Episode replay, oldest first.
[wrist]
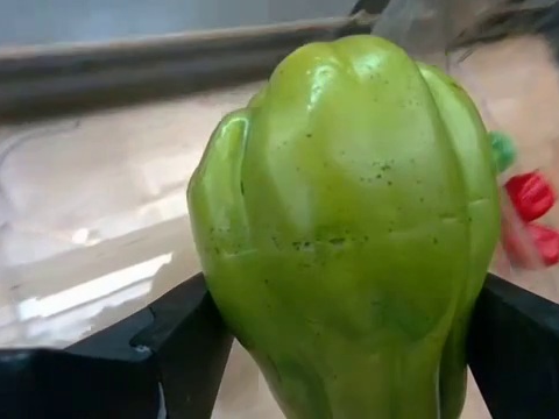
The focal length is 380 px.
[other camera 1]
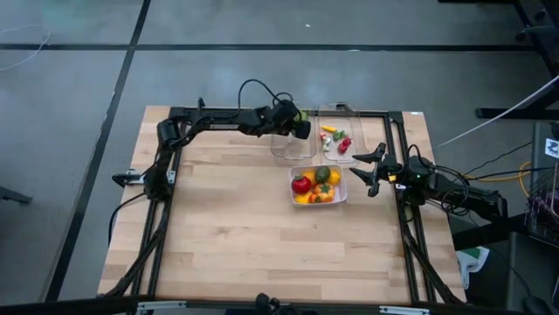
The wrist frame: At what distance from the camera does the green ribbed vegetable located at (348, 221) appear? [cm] Looks like 7.0 centimetres.
